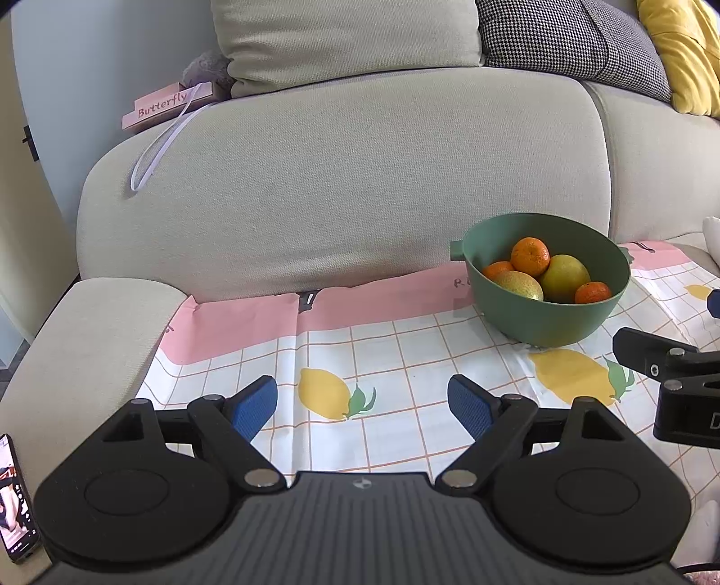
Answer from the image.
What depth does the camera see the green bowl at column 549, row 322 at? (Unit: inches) 10.8
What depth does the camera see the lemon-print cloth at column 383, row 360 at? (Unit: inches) 13.7
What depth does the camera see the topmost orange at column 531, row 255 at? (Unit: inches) 13.7
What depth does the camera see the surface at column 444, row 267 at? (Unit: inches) 18.3
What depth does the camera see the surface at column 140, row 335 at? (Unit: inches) 15.3
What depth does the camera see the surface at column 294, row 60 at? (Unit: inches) 15.7
